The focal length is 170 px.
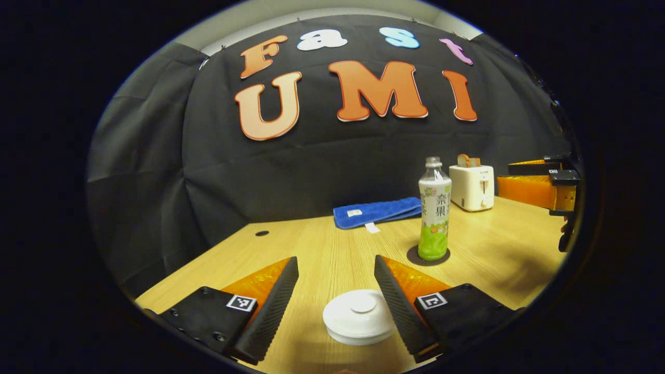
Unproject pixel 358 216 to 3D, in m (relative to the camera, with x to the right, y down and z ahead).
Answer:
(0.092, 0.104, 0.576)

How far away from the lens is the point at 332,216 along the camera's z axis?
688mm

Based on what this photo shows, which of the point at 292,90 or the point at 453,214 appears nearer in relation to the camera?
the point at 453,214

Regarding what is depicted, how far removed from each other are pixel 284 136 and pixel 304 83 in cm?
26.8

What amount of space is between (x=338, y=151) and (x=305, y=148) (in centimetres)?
12.5

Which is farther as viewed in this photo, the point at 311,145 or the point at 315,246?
the point at 311,145

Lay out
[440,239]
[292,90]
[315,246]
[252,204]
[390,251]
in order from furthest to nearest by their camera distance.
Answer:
[252,204] > [292,90] > [315,246] > [390,251] > [440,239]

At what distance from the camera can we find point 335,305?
143 mm

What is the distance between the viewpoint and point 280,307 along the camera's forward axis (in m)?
0.08

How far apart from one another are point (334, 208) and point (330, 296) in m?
0.47

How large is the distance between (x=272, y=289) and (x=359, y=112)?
0.63 meters

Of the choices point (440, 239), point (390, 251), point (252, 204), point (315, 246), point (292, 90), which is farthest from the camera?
point (252, 204)

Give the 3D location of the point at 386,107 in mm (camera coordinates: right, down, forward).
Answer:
(200, -354, 529)

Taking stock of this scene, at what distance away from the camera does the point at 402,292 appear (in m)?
0.08

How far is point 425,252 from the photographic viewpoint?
0.881 feet

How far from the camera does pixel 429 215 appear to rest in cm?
24.9

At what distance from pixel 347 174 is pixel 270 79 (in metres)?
0.58

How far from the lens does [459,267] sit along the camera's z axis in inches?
8.31

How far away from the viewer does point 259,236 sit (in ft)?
1.77

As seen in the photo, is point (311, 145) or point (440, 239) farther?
point (311, 145)

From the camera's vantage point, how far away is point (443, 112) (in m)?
0.49

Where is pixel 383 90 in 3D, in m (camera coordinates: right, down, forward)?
(0.192, -0.437, 0.505)

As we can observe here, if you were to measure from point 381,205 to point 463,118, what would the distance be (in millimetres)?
570
